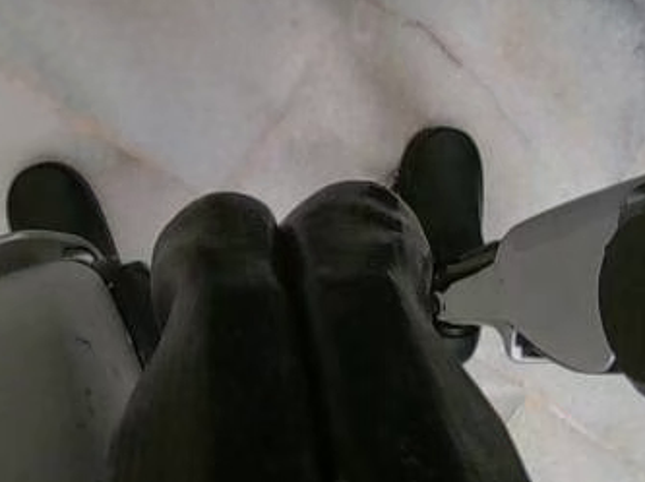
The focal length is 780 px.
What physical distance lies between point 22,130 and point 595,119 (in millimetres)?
469

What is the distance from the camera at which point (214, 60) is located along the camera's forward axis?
1.945 ft

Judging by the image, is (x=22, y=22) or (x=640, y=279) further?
(x=22, y=22)

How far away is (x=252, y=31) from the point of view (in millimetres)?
598

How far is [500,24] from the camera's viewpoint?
65.2 centimetres

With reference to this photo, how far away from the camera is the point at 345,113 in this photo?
62.8 centimetres

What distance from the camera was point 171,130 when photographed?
592 millimetres

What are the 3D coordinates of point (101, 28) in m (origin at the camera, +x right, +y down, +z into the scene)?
(-0.166, -0.160, 0.565)

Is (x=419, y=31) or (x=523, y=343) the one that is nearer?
(x=523, y=343)

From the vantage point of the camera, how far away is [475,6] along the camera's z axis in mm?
643

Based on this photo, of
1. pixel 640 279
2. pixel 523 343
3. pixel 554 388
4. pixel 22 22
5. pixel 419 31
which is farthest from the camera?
pixel 554 388

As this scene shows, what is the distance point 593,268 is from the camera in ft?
1.21

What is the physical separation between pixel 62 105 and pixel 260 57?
0.513ft

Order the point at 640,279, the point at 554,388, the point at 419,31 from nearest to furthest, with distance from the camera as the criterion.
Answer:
the point at 640,279 < the point at 419,31 < the point at 554,388

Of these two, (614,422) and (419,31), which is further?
(614,422)

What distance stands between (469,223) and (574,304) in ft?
0.84

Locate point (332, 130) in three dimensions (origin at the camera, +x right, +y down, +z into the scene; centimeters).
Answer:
(0.6, -8.8, 62.8)

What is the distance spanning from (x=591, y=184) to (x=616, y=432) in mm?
227

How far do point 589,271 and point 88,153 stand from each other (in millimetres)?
369

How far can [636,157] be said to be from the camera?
0.70 m

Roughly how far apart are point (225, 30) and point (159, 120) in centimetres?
8.6

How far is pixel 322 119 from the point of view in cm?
62.4

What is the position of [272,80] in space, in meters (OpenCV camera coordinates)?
(-0.040, -0.125, 0.608)
